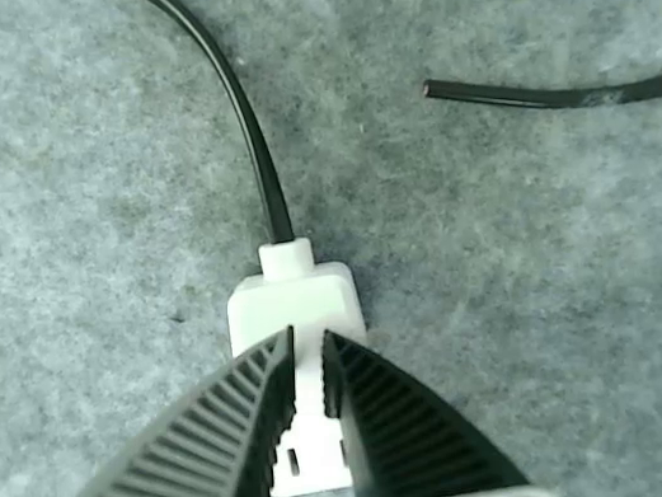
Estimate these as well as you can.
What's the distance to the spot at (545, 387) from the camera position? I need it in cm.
Somewhere near 12.8 centimeters.

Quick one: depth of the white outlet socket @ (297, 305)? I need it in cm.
Roughly 12.0 centimeters from the viewpoint.

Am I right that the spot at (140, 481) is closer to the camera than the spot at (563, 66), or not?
Yes.

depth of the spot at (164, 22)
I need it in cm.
That's 11.6 centimeters.

